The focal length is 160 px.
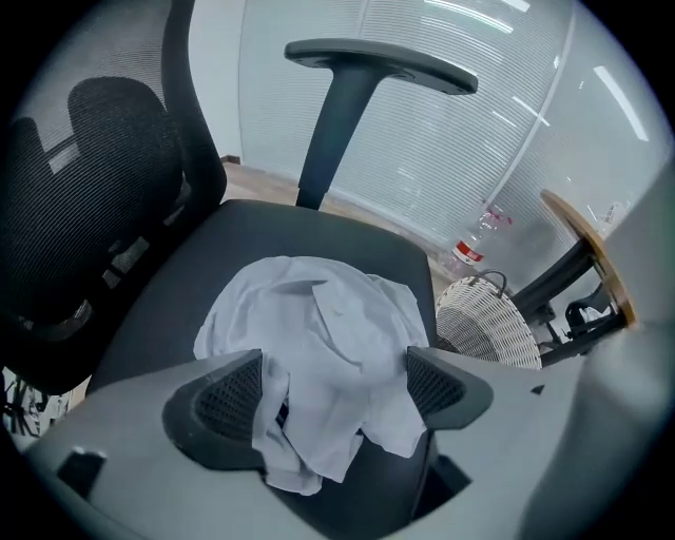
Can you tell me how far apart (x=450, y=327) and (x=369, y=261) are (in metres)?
0.49

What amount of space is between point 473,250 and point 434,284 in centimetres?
31.0

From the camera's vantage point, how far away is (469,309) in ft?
1.39

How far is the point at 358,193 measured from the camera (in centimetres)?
117.4

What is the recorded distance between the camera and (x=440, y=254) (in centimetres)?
105.7

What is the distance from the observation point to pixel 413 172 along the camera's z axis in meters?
0.88

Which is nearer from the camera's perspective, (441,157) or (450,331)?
(450,331)

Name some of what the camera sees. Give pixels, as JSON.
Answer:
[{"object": "crumpled white shirt", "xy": [315, 347]}]

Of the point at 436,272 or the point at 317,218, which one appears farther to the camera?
the point at 436,272

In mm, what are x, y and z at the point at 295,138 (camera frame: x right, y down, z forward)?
(-333, -1086, 1031)

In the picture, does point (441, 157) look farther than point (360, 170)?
No

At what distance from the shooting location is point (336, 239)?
9.92 inches

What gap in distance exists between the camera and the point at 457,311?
44.7cm

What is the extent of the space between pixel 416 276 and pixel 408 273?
1.4 centimetres

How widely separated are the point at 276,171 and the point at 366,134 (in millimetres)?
907

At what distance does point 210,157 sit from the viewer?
208mm

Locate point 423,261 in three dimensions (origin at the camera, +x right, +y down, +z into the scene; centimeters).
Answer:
(15.3, -2.4, 26.5)

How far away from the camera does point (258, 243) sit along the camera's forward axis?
0.24 m
